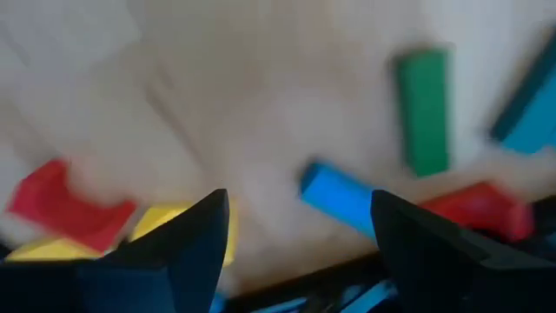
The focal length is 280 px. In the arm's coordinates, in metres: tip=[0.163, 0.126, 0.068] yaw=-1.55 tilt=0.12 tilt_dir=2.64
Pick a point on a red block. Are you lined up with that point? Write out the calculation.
Red block: pixel (45, 203)
Going straight down, the gripper lands at: (301, 130)
Gap right in the picture ≈ -0.155 m
Gap up in the picture ≈ -0.038 m
Picture right, in the arm's axes = (cos(yaw), sin(yaw)) = (cos(-1.55), sin(-1.55)) = (0.021, -1.000)
Picture up, in the arm's axes = (-sin(yaw), cos(yaw)) = (1.000, 0.021)
Move = gap right × picture right + gap up × picture up = -0.155 × (0.021, -1.000) + (-0.038) × (1.000, 0.021) = (-0.041, 0.154) m
New position = tip + move = (0.163, 0.126) + (-0.041, 0.154) = (0.122, 0.280) m
Distance to move = √((-0.041)² + 0.154²) = 0.159 m
Lined up (within 0.02 m)? 0.159 ≥ 0.02, so no
